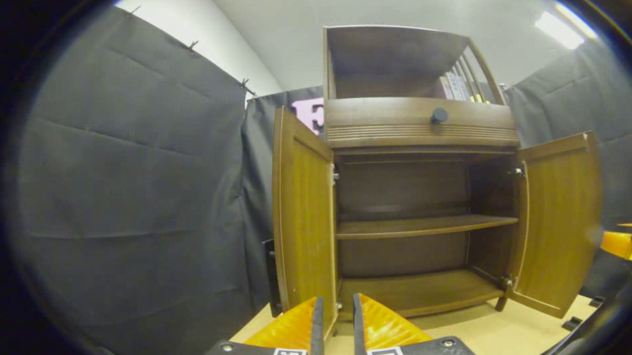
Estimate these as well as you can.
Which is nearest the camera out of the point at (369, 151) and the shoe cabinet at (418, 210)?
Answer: point at (369, 151)
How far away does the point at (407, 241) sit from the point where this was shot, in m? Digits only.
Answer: 0.681
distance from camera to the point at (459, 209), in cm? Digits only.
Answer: 65.0
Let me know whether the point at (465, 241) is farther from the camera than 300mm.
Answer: Yes
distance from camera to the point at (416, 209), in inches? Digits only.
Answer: 26.0
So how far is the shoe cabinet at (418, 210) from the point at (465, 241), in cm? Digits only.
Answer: 26.4
